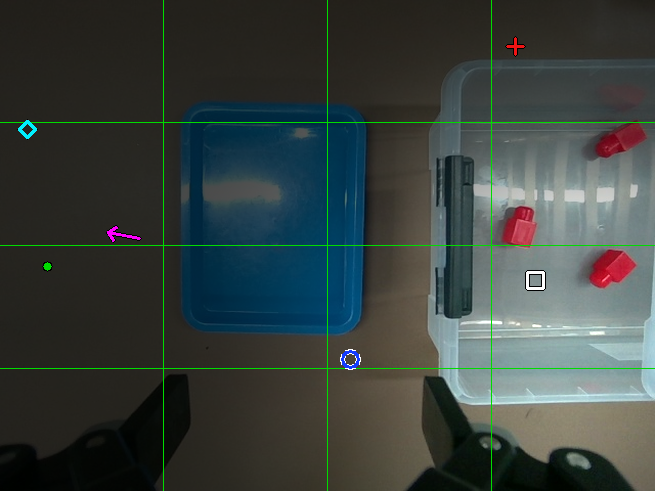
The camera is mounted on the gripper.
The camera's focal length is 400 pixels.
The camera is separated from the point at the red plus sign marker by fifty-eight centimetres.
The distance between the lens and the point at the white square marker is sixty-one centimetres.
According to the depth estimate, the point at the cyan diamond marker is fifty-eight centimetres from the camera.
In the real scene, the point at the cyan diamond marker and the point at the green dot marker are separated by twenty centimetres, point to point.
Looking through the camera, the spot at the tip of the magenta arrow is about sixty centimetres away.
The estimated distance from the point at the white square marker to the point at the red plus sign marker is thirty-five centimetres.
